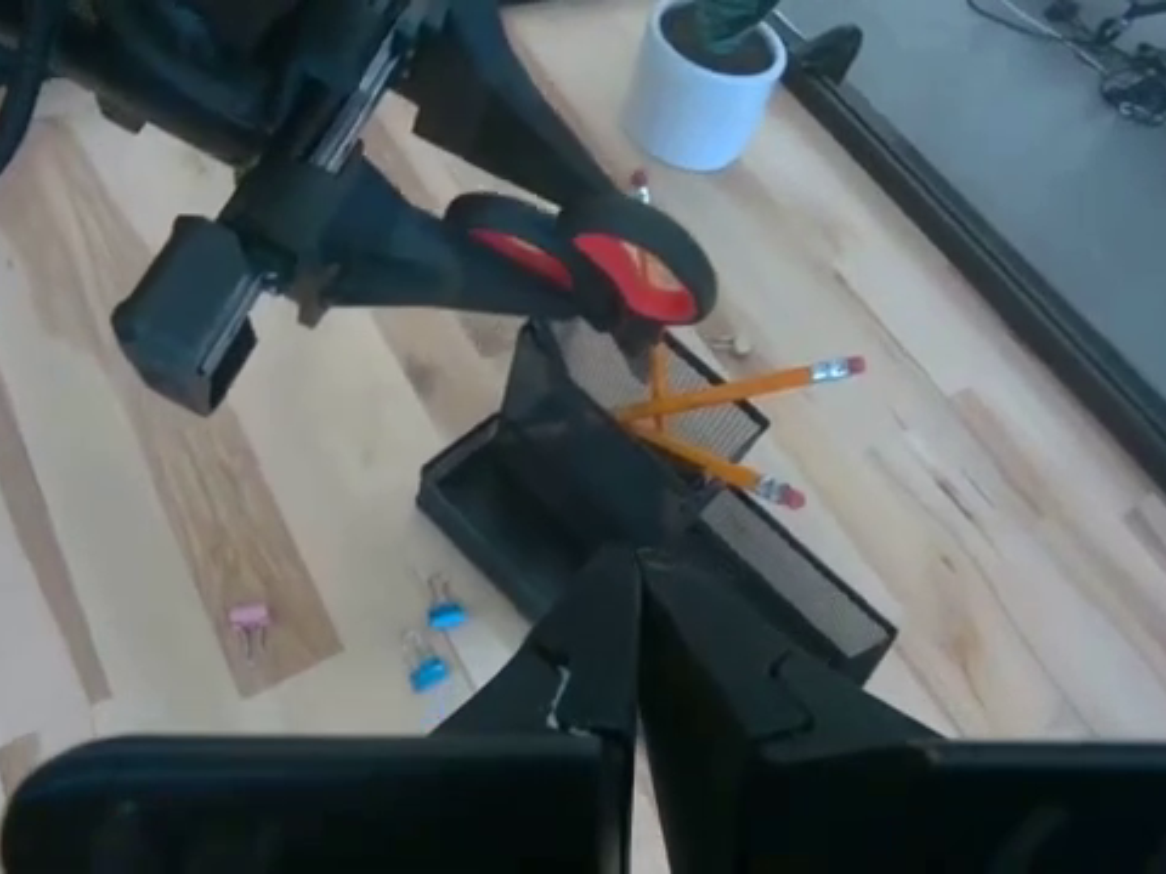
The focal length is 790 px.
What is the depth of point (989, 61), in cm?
241.4
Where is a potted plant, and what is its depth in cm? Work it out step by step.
Position in the image: (710, 59)
Endpoints: (637, 58), (768, 96)
Span in pixels = √((768 − 637)² + (96 − 58)²) = 136 px
True span ≈ 9.0 cm
Depth = focal length × true span ÷ span in pixels = 790 × 9.0 ÷ 136 = 52.3 cm
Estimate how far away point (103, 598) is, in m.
0.338
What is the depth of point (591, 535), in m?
0.392
